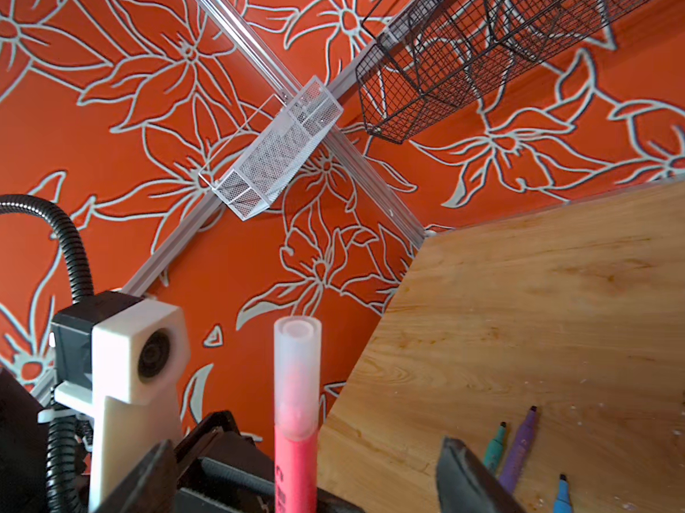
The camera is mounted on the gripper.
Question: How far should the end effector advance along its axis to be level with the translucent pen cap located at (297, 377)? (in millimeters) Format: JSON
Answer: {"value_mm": 29}

